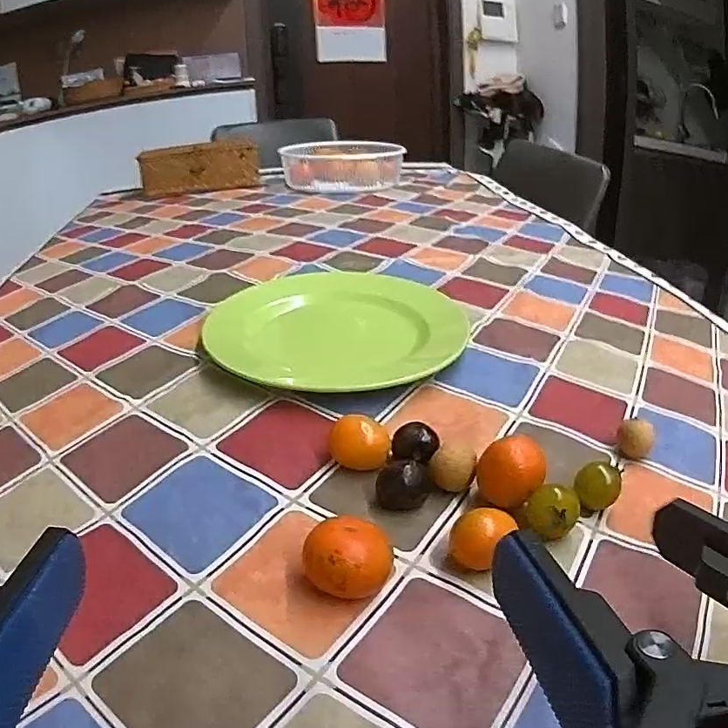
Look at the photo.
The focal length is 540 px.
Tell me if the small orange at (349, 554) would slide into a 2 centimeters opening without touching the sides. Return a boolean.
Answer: false
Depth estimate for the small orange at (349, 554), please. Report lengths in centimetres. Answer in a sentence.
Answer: Looking through the camera, the small orange at (349, 554) is about 21.9 centimeters away.
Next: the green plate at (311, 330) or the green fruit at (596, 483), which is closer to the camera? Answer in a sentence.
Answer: When the green plate at (311, 330) and the green fruit at (596, 483) are compared by distance to the camera, the closer is the green fruit.
